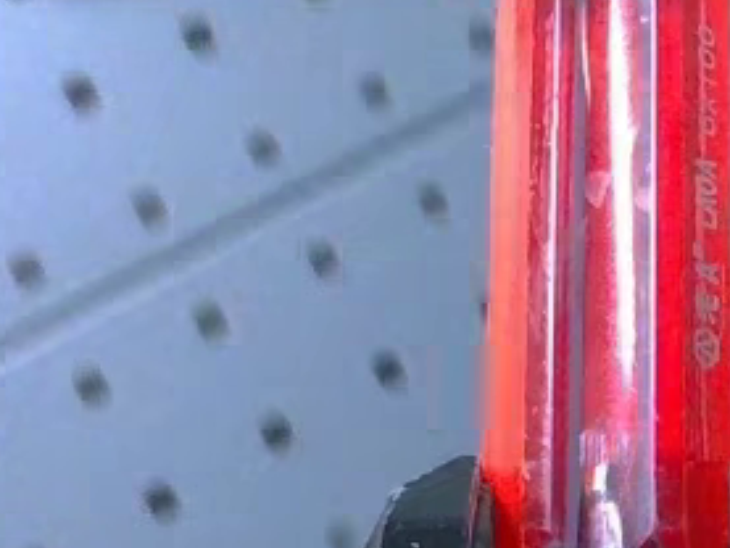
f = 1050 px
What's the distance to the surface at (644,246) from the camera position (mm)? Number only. 97
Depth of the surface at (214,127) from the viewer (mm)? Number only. 230
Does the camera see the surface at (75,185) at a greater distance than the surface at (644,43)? yes
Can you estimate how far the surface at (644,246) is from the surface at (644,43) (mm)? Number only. 21
